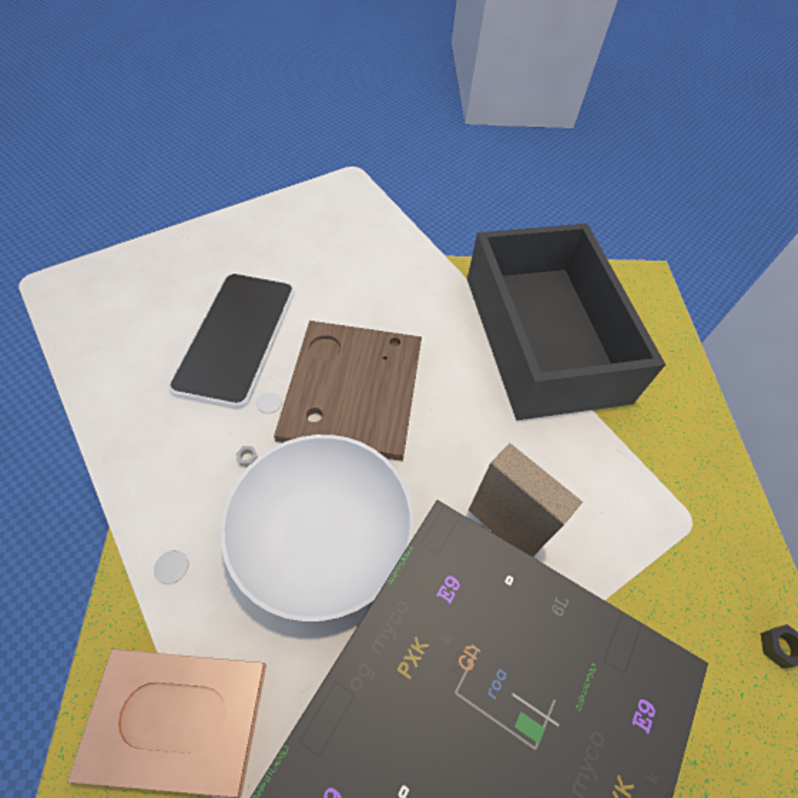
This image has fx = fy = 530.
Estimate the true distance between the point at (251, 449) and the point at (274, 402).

5.4 centimeters

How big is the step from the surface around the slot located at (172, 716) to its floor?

0.4 centimeters

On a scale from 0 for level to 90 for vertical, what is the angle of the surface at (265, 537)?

31°

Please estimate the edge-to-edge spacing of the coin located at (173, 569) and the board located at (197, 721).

4.7 centimeters

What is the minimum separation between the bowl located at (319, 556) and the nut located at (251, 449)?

2.7 centimeters

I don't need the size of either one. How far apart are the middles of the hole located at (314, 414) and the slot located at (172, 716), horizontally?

24.2 centimeters

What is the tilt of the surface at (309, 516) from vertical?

90°

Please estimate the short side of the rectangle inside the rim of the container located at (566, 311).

10.4 centimeters

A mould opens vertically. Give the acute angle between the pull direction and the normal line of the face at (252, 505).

48°

